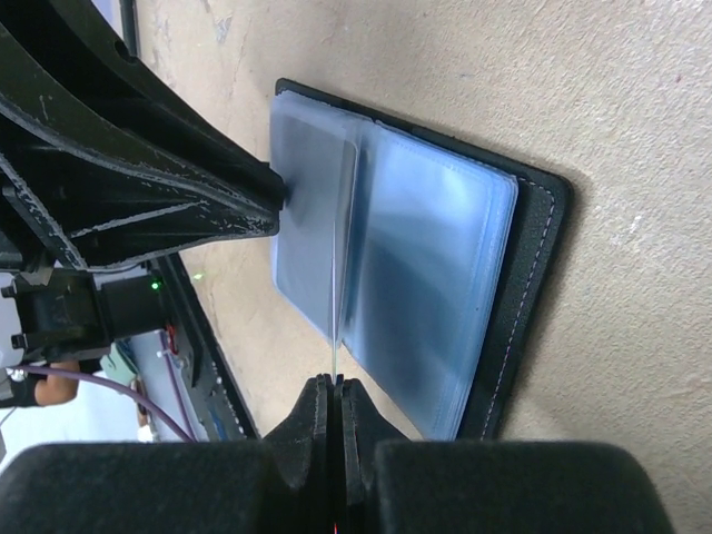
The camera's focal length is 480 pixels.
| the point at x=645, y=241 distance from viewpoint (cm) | 10.5 |
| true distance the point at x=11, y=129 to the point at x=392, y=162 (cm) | 11.6 |
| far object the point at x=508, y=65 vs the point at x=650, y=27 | point at x=508, y=65 |
